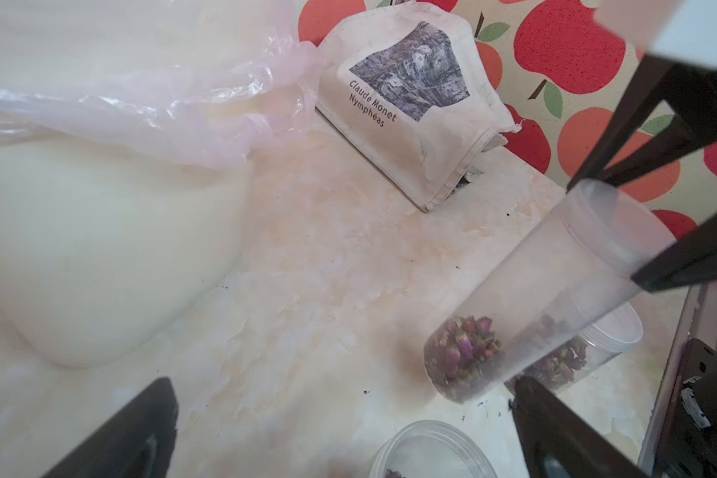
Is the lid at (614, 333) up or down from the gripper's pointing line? down
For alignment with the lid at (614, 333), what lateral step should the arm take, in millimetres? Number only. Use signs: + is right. 201
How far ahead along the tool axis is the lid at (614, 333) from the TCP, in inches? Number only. 4.9
